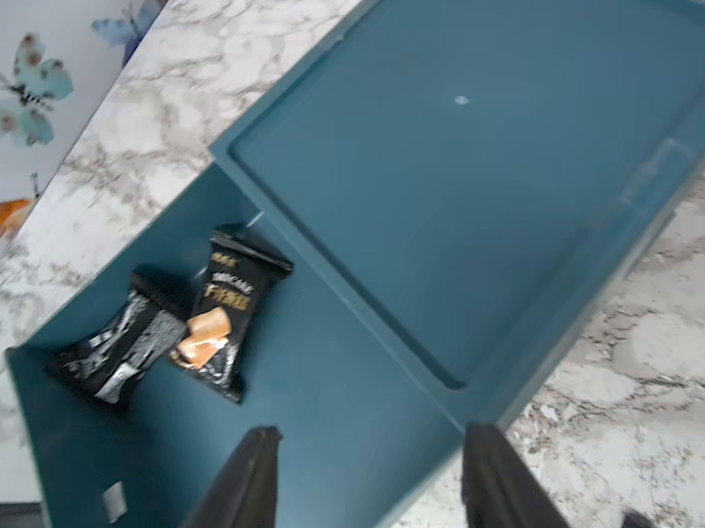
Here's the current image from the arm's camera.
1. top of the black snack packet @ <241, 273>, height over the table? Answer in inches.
6.8 inches
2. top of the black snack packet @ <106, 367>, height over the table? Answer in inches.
7.2 inches
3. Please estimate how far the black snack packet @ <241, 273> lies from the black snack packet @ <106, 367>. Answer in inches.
3.6 inches
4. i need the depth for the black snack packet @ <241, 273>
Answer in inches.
10.7 inches
